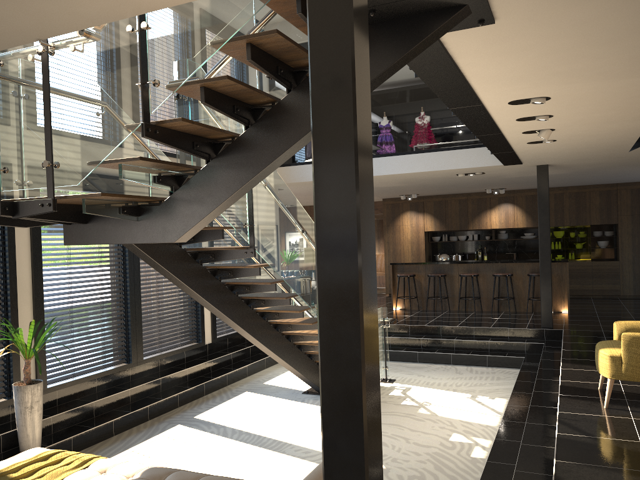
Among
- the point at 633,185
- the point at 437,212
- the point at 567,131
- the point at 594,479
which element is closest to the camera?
the point at 594,479

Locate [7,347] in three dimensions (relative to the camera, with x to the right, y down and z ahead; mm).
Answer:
(-3198, 1025, 5666)

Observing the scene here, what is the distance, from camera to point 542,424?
5026mm

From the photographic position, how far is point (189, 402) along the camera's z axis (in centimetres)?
742

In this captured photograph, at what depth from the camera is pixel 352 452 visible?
77.8 inches

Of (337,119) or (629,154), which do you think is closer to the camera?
(337,119)

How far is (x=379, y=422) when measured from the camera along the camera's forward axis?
2.09 m

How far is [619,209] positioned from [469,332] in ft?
20.0

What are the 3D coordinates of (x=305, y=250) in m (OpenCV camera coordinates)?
(-0.16, 0.03, 5.93)

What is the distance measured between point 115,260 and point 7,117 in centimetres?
390

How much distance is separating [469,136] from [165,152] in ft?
83.8

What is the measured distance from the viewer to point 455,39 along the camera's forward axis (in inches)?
127

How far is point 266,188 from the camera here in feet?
17.1

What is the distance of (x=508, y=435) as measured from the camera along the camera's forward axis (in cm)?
527

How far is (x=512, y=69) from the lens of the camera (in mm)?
3831

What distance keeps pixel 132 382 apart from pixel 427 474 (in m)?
4.06

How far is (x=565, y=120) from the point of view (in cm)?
562

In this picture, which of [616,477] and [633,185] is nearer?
[616,477]

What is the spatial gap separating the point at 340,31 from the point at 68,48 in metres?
1.93

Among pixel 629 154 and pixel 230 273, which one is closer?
pixel 230 273

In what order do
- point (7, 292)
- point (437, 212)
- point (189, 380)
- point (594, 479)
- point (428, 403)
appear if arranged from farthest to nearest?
point (437, 212) > point (189, 380) > point (428, 403) > point (7, 292) > point (594, 479)

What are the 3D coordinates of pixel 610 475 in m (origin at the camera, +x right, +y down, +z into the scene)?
(1.85, 1.45, 3.52)

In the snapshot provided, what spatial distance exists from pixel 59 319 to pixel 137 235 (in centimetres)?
334
